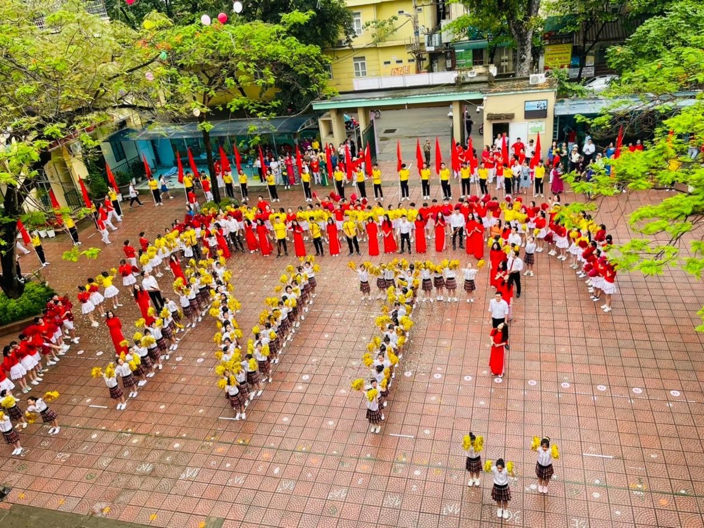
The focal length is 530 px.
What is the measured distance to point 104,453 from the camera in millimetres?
9359

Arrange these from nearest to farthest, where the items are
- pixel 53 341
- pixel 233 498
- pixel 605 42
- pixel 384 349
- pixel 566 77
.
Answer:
1. pixel 233 498
2. pixel 384 349
3. pixel 53 341
4. pixel 566 77
5. pixel 605 42

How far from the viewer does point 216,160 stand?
24344 millimetres

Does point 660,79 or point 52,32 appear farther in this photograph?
point 52,32

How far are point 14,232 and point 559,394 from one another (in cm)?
1346

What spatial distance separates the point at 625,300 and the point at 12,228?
1482 centimetres

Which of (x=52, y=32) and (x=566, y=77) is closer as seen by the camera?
(x=52, y=32)

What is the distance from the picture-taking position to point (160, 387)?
10812mm

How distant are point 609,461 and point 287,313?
6.64 meters

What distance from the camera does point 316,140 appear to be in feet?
74.3

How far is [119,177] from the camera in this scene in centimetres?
2312

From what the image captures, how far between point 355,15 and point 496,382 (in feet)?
76.3

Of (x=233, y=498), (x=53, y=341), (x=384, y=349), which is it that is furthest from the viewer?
(x=53, y=341)

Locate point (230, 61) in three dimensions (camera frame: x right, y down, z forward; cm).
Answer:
(-396, -662, 1742)

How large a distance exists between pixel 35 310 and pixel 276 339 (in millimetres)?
7454

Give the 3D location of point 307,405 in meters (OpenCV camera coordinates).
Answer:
(-0.82, 2.60, 9.80)

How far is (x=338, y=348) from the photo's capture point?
11.2 meters

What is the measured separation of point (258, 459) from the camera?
8.77 meters

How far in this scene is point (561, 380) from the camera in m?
9.58

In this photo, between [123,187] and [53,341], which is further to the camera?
[123,187]

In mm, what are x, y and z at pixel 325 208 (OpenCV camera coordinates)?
(-760, -1596, 15422)

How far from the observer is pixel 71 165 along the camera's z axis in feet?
67.1

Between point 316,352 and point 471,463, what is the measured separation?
440cm
